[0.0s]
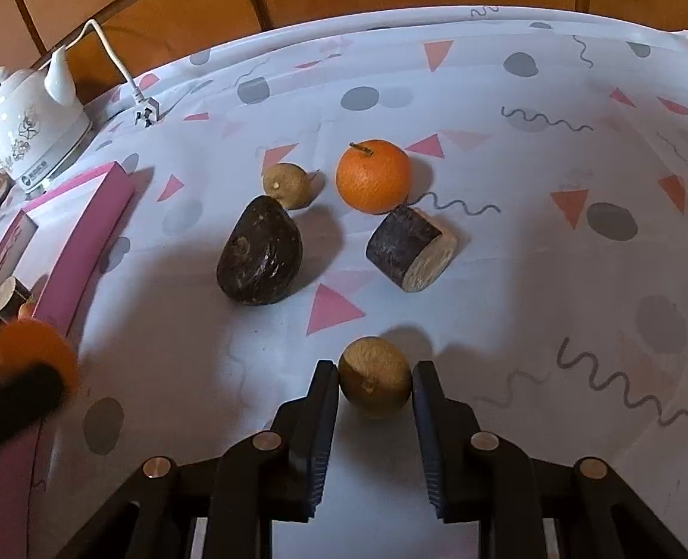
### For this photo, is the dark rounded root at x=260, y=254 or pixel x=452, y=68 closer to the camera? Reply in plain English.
In this photo, of the dark rounded root at x=260, y=254 and pixel x=452, y=68, the one closer to the camera is the dark rounded root at x=260, y=254.

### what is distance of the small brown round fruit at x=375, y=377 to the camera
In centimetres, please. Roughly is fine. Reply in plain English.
The estimated depth of the small brown round fruit at x=375, y=377 from the camera is 12 centimetres.

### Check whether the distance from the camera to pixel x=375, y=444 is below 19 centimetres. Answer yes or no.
Yes.

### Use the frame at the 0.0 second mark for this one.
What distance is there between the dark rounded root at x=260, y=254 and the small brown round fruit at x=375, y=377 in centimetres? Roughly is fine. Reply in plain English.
The dark rounded root at x=260, y=254 and the small brown round fruit at x=375, y=377 sit about 7 centimetres from each other.

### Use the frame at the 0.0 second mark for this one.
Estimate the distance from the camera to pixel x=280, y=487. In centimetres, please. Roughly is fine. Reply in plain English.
Pixel x=280, y=487 has a depth from the camera of 7 centimetres.

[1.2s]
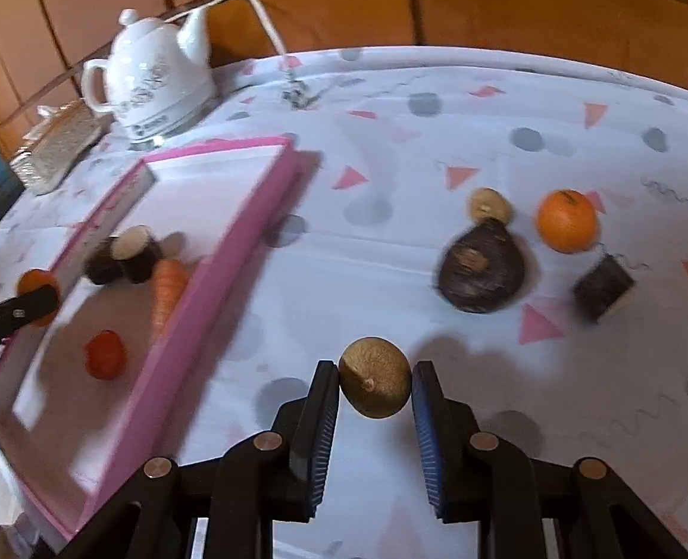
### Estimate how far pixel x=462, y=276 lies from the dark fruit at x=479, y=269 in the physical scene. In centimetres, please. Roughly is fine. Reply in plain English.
Pixel x=462, y=276 lies at a distance from the dark fruit at x=479, y=269 of about 1 centimetre.

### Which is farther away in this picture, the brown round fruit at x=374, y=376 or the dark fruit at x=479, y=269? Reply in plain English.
Comparing how far the brown round fruit at x=374, y=376 and the dark fruit at x=479, y=269 are from the camera, the farther is the dark fruit.

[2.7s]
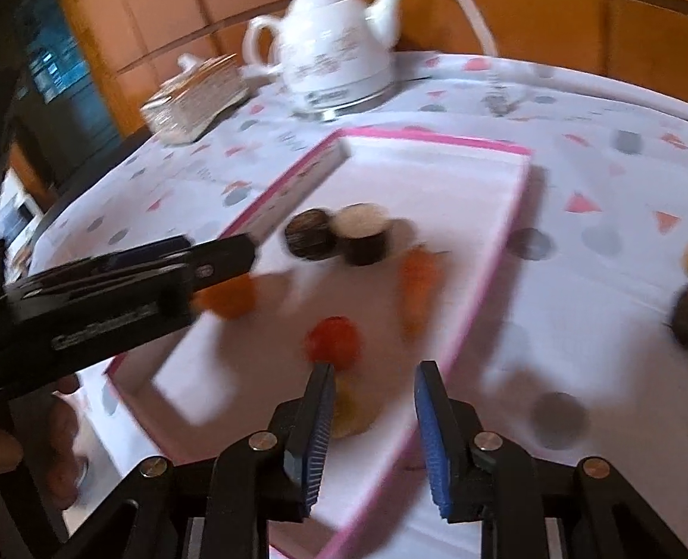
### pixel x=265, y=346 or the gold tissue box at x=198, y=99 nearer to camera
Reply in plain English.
Comparing how far pixel x=265, y=346 and the gold tissue box at x=198, y=99 are from the camera, the nearer is pixel x=265, y=346.

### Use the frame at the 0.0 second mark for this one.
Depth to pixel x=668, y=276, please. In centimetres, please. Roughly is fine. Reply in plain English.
Pixel x=668, y=276 is at a depth of 13 centimetres.

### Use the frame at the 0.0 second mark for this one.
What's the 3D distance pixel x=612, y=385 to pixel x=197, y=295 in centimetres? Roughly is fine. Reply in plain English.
Measured point to point, pixel x=612, y=385 and pixel x=197, y=295 are 20 centimetres apart.

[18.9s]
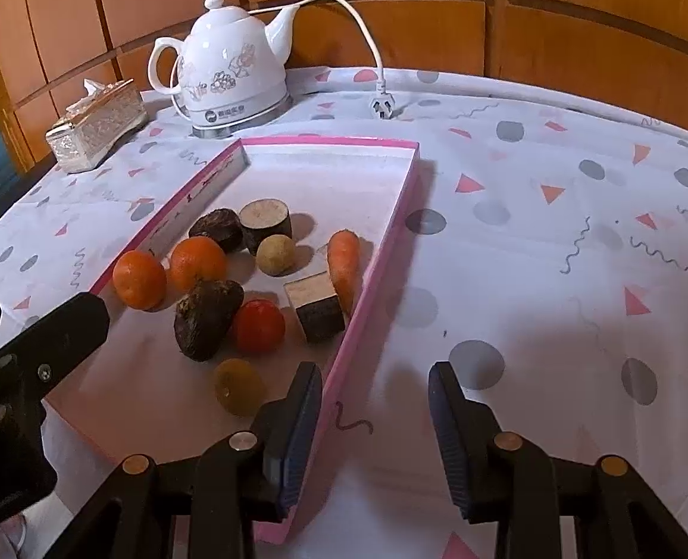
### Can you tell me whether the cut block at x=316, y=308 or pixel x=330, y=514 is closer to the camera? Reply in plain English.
Of the cut block at x=316, y=308 and pixel x=330, y=514, nearest the camera position is pixel x=330, y=514.

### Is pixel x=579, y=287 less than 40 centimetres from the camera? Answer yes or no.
Yes.

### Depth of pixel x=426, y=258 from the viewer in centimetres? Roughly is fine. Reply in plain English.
The distance between the lens and pixel x=426, y=258 is 24 centimetres.

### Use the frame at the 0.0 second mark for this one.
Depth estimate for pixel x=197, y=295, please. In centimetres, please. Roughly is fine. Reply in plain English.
Pixel x=197, y=295 lies at roughly 18 centimetres from the camera.

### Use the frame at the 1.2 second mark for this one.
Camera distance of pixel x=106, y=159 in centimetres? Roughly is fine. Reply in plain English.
Pixel x=106, y=159 has a depth from the camera of 46 centimetres.

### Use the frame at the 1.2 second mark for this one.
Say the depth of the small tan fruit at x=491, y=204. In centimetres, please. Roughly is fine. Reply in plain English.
The camera depth at the small tan fruit at x=491, y=204 is 21 centimetres.

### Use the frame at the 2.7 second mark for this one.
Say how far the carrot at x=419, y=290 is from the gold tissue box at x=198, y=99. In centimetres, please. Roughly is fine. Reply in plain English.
The gold tissue box at x=198, y=99 lies at a distance from the carrot at x=419, y=290 of about 54 centimetres.

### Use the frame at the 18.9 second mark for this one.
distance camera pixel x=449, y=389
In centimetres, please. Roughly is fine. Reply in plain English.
In camera coordinates, pixel x=449, y=389 has a depth of 10 centimetres.

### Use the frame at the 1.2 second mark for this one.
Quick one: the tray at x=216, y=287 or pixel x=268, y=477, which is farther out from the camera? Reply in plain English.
From the camera's viewpoint, the farther of pixel x=268, y=477 and the tray at x=216, y=287 is the tray at x=216, y=287.

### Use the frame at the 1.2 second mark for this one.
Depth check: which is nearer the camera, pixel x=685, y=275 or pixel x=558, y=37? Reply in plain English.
Checking pixel x=685, y=275 against pixel x=558, y=37, the one with less depth is pixel x=685, y=275.

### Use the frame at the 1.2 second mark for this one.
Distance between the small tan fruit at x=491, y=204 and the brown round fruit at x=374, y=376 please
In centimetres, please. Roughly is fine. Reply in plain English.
Straight-line distance, the small tan fruit at x=491, y=204 to the brown round fruit at x=374, y=376: 14 centimetres.

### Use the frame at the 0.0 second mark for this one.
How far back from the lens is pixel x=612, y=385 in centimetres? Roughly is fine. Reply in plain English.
The distance from the camera to pixel x=612, y=385 is 11 centimetres.

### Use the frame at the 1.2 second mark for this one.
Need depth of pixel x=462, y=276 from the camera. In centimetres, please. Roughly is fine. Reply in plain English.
The distance between the lens and pixel x=462, y=276 is 18 centimetres.

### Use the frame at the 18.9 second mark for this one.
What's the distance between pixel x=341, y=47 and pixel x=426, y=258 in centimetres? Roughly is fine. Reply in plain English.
The distance separating pixel x=341, y=47 and pixel x=426, y=258 is roughly 41 centimetres.

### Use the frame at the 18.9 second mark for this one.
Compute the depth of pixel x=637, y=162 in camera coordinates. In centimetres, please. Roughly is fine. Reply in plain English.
The distance between the lens and pixel x=637, y=162 is 30 centimetres.

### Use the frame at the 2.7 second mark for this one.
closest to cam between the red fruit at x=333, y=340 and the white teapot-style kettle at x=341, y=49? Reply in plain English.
From the camera's viewpoint, the closer of the red fruit at x=333, y=340 and the white teapot-style kettle at x=341, y=49 is the red fruit.

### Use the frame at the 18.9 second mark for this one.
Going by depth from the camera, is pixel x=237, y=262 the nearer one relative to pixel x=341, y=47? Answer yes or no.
Yes.

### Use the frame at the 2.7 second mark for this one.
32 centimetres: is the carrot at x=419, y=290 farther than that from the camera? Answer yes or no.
No.

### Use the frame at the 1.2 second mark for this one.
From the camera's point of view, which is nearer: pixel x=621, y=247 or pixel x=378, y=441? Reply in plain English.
Comparing how far pixel x=621, y=247 and pixel x=378, y=441 are from the camera, the nearer is pixel x=378, y=441.

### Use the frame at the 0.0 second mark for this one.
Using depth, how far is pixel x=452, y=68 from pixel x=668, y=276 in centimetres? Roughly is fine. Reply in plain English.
Measured in 3D, the distance from pixel x=452, y=68 to pixel x=668, y=276 is 23 centimetres.

